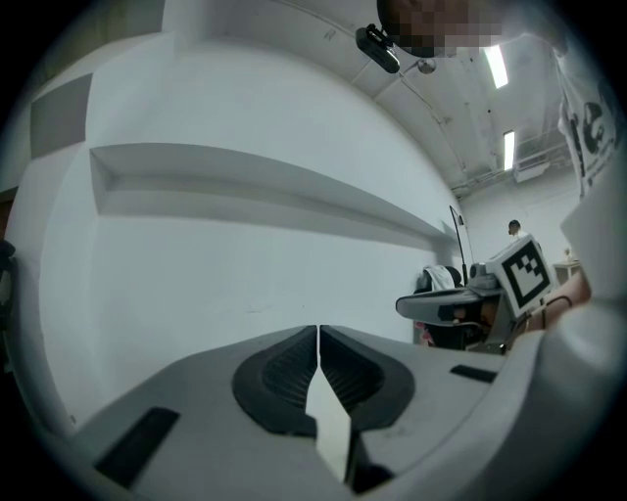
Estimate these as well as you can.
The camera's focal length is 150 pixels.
(1) please estimate depth for point column 360, row 348
Measure in cm. Number only.
Solution: 7.0
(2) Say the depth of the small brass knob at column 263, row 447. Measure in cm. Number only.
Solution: No small brass knob visible
